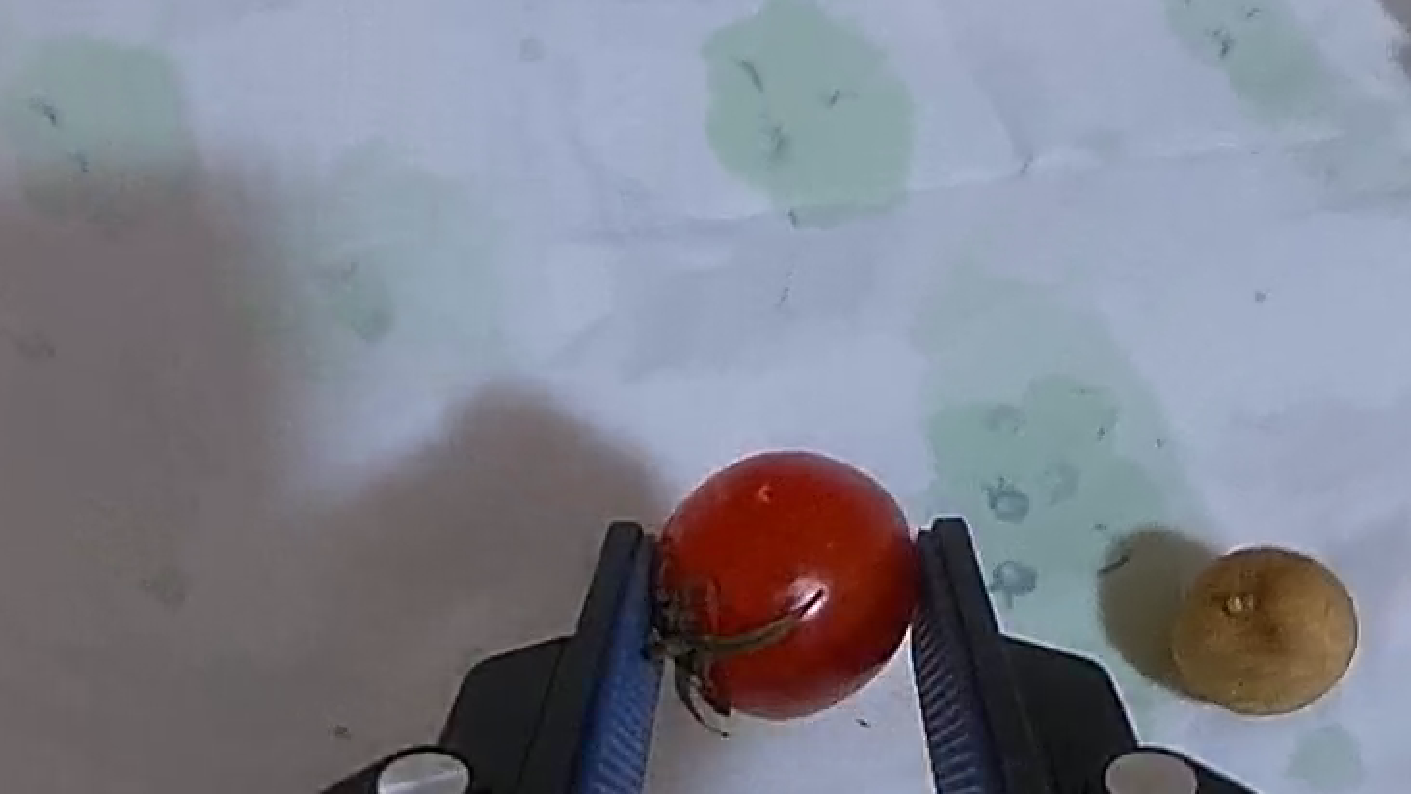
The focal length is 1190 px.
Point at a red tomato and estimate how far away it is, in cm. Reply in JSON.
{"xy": [791, 584], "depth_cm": 10.7}
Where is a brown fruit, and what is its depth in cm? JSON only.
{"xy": [1263, 633], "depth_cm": 15.5}
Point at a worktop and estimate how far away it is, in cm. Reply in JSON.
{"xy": [608, 64], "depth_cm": 25.5}
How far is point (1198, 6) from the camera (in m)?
0.294
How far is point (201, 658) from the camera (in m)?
0.157
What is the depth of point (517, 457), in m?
0.188
